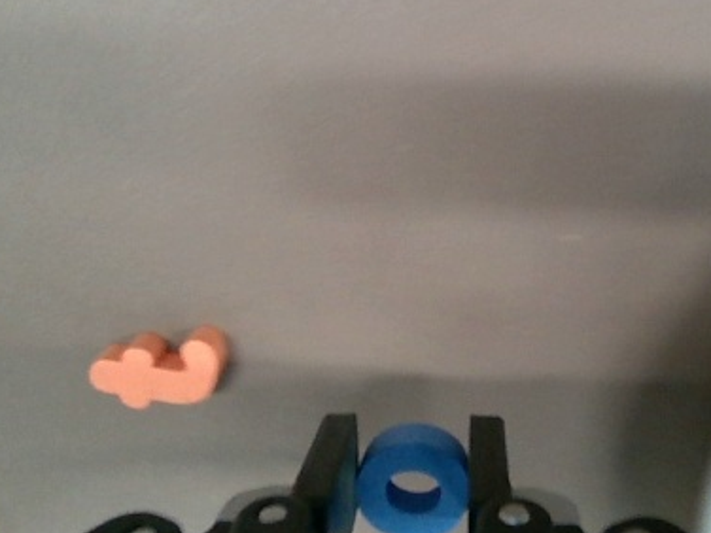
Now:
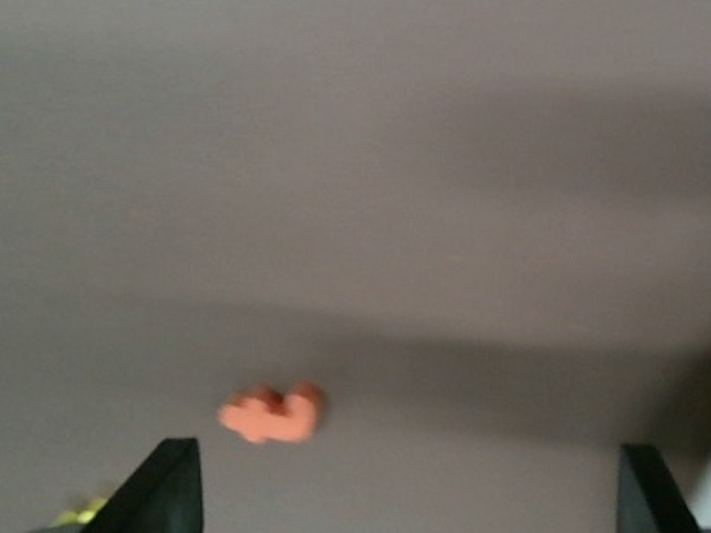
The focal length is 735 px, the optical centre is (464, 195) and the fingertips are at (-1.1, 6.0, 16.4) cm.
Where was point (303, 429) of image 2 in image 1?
[200, 387]
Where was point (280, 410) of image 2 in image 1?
[170, 363]
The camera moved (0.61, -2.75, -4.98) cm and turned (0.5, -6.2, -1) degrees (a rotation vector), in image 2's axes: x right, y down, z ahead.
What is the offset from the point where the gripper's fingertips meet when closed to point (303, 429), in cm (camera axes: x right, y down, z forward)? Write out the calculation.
Match in image 1: (200, 387)
Lens distortion: small
With the camera's turn undone = (200, 387) rotated by (-0.5, 6.2, 1) degrees = (283, 384)
Parallax in y = 384 − 429 = -45 px
Pixels from centre = 384 − 195 = 189 px
Depth = (focal length × move down − pixels from centre × move ahead) ÷ parallax = (735 × (-2.75) − 189 × (-4.98)) ÷ (-45) = (-2021.25 − (-941.22)) ÷ (-45) = -1080.03 ÷ (-45) = 24.0 cm
Right of the camera = (x − centre x) × depth ÷ focal length = (303 − 464) × 24.0 ÷ 735 = -5.3 cm
Down from the camera = (y − centre y) × depth ÷ focal length = (429 − 195) × 24.0 ÷ 735 = 7.6 cm
Offset = (right, down, depth) − fingertips = (-5.3, 7.6, 24.0) − (-1.1, 6.0, 16.4) = (-4.2, 1.6, 7.6) cm
Between the fingers? no
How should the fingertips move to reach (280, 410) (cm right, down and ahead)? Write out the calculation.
Match in image 1: (170, 363)
Lens distortion: small
With the camera's turn undone = (170, 363) rotated by (-0.5, 6.2, 1) degrees = (255, 359)
Parallax in y = 359 − 410 = -51 px
Pixels from centre = 359 − 195 = 164 px
Depth = (focal length × move down − pixels from centre × move ahead) ÷ parallax = (735 × (-2.75) − 164 × (-4.98)) ÷ (-51) = (-2021.25 − (-816.72)) ÷ (-51) = -1204.53 ÷ (-51) = 23.6 cm
Right of the camera = (x − centre x) × depth ÷ focal length = (280 − 464) × 23.6 ÷ 735 = -5.9 cm
Down from the camera = (y − centre y) × depth ÷ focal length = (410 − 195) × 23.6 ÷ 735 = 6.9 cm
Offset = (right, down, depth) − fingertips = (-5.9, 6.9, 23.6) − (-1.1, 6.0, 16.4) = (-4.8, 0.9, 7.2) cm
Between the fingers? no
